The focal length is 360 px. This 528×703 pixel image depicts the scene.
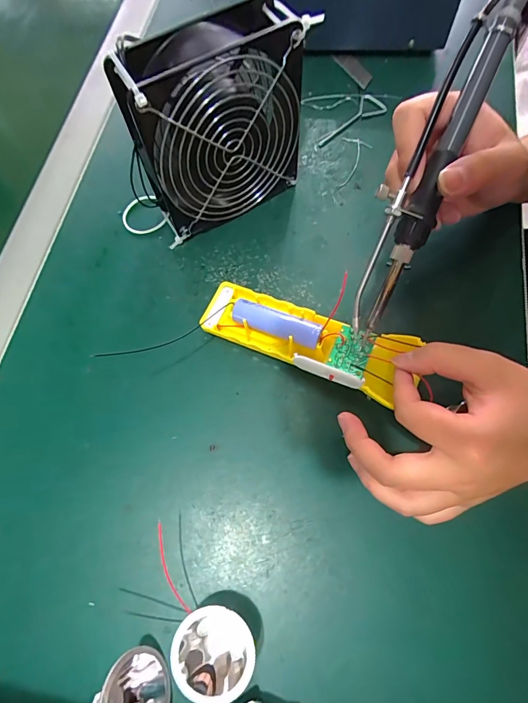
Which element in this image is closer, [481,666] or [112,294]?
[481,666]

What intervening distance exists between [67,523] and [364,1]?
0.513 meters

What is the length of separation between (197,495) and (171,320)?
0.138 metres

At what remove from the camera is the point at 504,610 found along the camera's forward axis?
0.212m

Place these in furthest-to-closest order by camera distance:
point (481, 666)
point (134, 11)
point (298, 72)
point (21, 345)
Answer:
point (134, 11)
point (21, 345)
point (298, 72)
point (481, 666)

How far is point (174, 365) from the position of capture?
0.929ft

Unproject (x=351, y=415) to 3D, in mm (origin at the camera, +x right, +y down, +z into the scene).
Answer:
(56, 41, 227)

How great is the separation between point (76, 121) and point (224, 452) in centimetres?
35.7

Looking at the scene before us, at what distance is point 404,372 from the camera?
23.0cm

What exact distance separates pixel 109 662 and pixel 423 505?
210 millimetres

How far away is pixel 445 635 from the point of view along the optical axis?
21.3 cm

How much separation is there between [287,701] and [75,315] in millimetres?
306

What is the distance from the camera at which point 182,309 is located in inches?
11.76

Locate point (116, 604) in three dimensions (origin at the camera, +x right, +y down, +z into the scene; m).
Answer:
(-0.094, 0.162, 0.221)

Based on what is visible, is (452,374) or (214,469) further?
(214,469)

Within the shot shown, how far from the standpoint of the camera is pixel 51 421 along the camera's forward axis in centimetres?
27.1

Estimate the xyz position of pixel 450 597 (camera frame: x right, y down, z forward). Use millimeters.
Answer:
(119, 158, 220)

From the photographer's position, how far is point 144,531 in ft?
0.781

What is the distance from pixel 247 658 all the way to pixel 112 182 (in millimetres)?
383

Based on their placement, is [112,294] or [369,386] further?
[112,294]

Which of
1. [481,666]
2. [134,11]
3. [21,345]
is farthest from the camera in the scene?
[134,11]

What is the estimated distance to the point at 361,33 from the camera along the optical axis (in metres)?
0.381

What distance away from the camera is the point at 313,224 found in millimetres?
325
